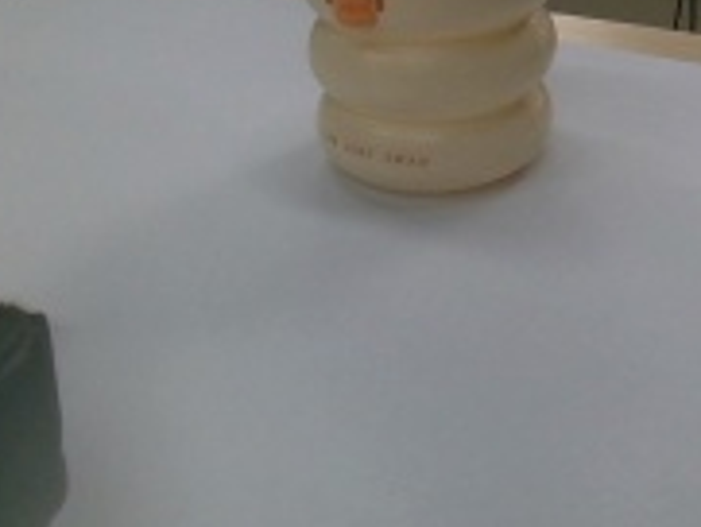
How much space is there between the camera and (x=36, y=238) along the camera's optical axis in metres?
0.352

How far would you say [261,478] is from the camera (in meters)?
0.233

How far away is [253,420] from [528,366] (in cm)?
8.7

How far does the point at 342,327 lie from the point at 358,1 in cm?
11.8

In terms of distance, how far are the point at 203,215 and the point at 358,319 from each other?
0.101 m

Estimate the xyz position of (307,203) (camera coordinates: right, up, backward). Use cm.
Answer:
(-1.7, 2.5, -35.8)

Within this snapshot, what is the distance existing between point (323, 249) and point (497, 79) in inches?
3.69

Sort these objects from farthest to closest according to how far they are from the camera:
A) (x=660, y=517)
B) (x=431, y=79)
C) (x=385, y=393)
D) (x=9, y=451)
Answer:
(x=431, y=79)
(x=385, y=393)
(x=660, y=517)
(x=9, y=451)

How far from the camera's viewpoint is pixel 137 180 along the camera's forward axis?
1.274 feet

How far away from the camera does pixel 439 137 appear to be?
1.097 feet

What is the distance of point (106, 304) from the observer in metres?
0.309

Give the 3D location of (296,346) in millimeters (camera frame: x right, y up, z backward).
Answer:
(-18, -28, -280)

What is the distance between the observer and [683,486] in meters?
0.217

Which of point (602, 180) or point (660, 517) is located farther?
point (602, 180)

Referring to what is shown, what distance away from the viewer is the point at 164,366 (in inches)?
10.90

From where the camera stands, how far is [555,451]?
0.231 m

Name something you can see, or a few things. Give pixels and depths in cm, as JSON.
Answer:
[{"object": "cup", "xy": [431, 44], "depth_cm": 31.5}]

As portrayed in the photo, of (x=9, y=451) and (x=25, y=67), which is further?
(x=25, y=67)
